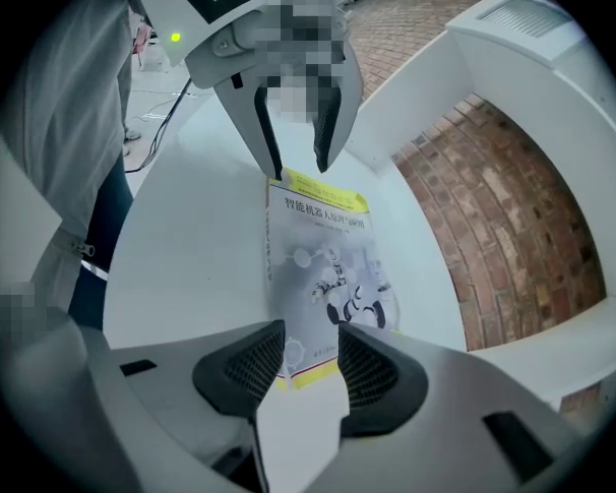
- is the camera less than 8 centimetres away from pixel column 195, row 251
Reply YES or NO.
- NO
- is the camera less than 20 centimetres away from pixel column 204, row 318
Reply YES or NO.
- YES
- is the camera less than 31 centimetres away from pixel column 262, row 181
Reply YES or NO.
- YES
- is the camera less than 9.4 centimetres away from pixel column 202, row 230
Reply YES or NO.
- NO
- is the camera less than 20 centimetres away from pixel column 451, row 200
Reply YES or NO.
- NO
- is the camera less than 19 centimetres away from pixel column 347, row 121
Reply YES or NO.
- YES
